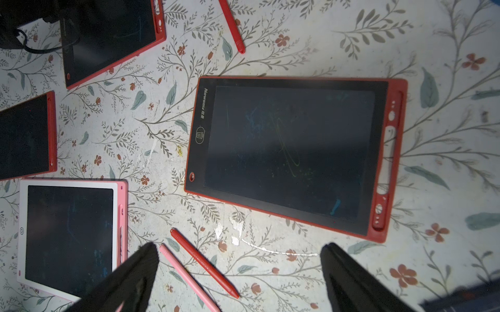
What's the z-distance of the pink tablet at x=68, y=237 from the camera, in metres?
0.297 metres from the camera.

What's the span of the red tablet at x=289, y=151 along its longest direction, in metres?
Maybe 0.226 metres.

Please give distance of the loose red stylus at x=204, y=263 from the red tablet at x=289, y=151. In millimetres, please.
roughly 165 millimetres

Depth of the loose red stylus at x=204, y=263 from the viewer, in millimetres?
The depth is 218 millimetres.

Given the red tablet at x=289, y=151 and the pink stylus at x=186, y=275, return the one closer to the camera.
Should be the red tablet.

